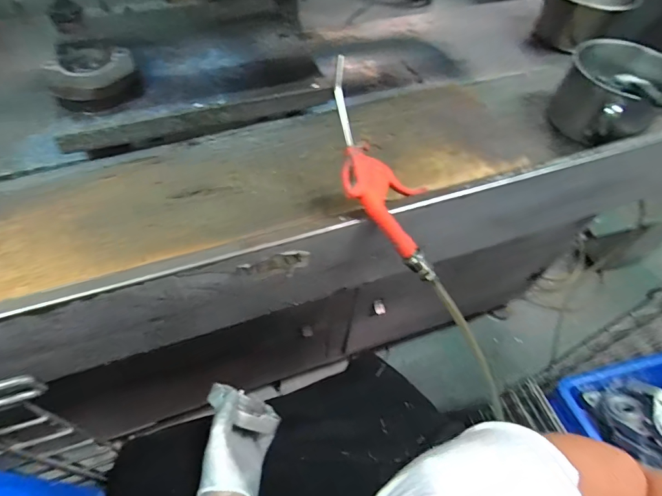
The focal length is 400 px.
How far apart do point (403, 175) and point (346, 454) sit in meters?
0.381

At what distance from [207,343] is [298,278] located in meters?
0.417

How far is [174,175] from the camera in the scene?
0.468 m

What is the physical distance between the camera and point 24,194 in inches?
17.77

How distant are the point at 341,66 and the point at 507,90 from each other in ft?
1.246

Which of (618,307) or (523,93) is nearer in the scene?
(523,93)

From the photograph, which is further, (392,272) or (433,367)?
(433,367)

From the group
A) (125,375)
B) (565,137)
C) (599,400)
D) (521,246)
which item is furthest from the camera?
(521,246)

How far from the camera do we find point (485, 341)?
1.357 metres

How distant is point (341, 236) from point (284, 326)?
0.470m

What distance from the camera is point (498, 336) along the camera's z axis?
1382 millimetres

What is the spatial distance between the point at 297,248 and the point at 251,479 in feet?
0.983

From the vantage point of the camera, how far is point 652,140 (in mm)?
548

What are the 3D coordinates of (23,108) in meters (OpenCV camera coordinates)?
(-0.451, -0.204, 0.559)

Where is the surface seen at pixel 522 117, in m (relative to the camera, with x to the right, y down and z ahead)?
(0.294, -0.202, 0.625)

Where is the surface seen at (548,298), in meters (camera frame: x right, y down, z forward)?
(0.775, 0.179, 1.456)

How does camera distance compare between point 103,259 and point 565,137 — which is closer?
point 103,259

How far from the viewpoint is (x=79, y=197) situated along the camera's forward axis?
17.88 inches

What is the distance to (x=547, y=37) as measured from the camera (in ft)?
2.496

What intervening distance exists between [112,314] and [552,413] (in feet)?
2.386

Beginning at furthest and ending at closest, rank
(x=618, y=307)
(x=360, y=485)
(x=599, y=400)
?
(x=618, y=307)
(x=599, y=400)
(x=360, y=485)

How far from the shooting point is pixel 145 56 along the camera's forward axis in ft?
1.803

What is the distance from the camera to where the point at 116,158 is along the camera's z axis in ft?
1.607
